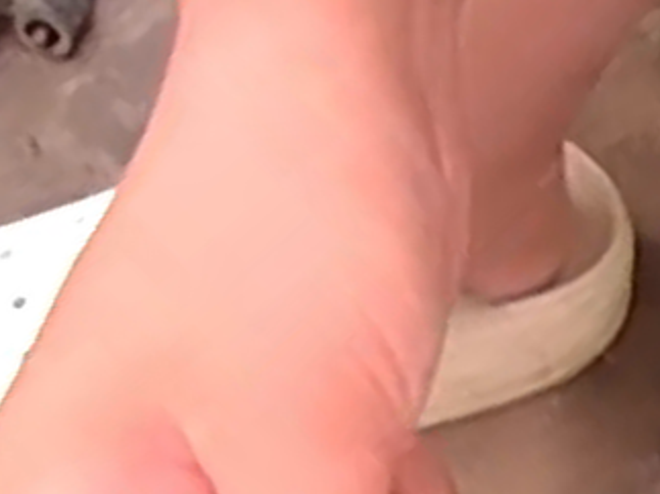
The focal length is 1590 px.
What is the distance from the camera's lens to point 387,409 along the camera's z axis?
209 mm

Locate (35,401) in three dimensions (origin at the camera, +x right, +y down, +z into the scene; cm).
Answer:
(-4.1, 2.2, 22.5)

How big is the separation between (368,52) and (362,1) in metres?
0.012

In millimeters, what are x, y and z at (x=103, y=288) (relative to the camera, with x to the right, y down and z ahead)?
(-32, 6, 229)

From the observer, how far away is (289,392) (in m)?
0.207

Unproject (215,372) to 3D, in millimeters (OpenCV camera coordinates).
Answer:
(-15, 17, 212)

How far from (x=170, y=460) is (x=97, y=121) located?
32.4 cm

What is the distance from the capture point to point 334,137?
0.223 m

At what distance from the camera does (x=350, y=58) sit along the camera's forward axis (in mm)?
230

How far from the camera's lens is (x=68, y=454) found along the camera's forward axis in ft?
0.720

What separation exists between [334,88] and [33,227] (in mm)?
246

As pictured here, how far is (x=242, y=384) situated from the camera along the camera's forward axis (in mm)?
210

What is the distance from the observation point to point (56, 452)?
8.67 inches

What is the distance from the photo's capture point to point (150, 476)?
22.0 centimetres

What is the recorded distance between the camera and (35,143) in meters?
0.526
